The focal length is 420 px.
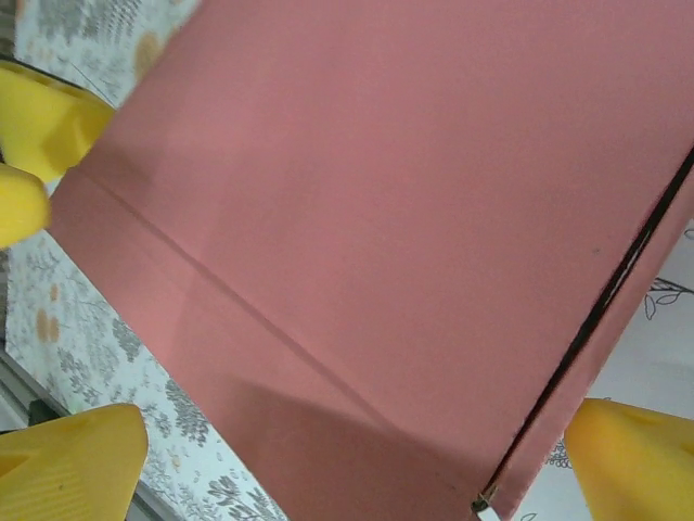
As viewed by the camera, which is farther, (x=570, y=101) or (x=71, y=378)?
(x=71, y=378)

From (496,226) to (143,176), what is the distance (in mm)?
125

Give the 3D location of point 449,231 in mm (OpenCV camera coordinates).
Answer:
(22, -6, 96)

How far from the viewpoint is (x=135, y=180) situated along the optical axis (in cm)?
15.4

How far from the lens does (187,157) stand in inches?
5.76

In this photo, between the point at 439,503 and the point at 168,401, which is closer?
the point at 439,503

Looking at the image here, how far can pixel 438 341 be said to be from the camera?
0.291 feet

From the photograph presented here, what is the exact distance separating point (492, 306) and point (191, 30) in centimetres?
16.5

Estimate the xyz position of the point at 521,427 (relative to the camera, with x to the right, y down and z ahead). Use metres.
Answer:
(0.031, 0.031, 0.077)

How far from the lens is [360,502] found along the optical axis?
0.278 feet

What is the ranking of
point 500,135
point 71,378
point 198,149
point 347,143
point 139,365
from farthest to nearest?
point 71,378, point 139,365, point 198,149, point 347,143, point 500,135

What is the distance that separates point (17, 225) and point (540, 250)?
13.1 cm

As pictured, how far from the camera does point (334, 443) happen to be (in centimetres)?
9.1

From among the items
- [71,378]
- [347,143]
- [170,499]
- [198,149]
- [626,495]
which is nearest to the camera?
[626,495]

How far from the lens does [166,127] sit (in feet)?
0.517

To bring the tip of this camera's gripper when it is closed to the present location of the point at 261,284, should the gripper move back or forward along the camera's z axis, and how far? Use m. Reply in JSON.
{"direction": "forward", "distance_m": 0.020}

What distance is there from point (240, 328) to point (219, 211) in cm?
4.0

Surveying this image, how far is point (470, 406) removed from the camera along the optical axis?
0.269ft

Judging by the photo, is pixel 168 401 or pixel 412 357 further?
pixel 168 401

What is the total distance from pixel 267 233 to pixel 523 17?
85mm

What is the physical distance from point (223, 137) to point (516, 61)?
3.63 inches

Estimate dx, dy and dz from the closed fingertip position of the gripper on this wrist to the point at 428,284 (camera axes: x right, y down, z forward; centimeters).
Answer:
(1.6, -3.0, 0.1)

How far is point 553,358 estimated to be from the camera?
7.9cm

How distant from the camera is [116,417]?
3.32 inches

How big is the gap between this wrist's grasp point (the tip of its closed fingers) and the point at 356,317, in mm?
23

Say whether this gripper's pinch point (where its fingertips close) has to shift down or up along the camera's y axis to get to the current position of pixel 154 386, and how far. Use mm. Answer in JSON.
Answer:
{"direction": "down", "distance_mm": 57}

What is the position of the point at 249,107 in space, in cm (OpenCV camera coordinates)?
(-3.3, -5.1, 14.0)
